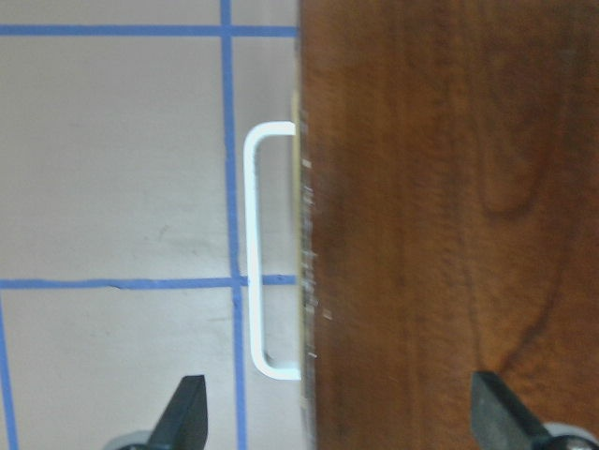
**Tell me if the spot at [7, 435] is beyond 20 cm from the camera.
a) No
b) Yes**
b) Yes

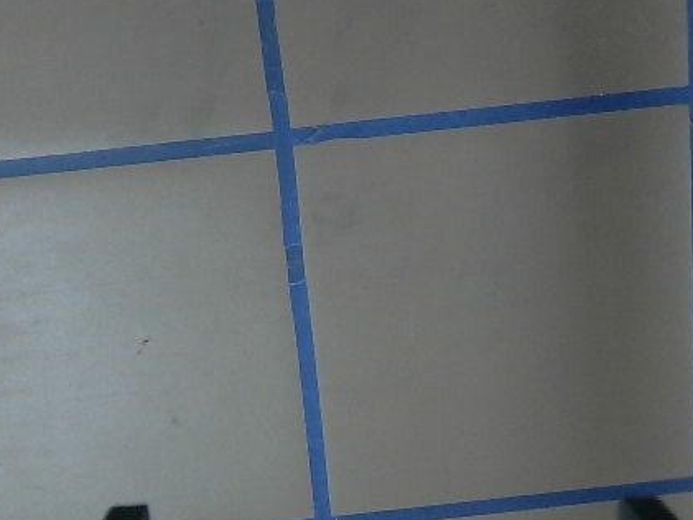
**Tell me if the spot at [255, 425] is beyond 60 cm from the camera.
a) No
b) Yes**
a) No

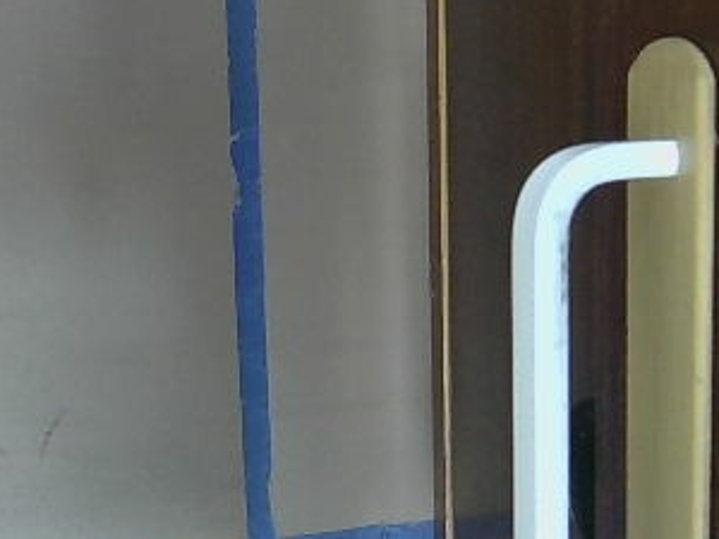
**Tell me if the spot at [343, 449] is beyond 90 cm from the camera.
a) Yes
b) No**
b) No

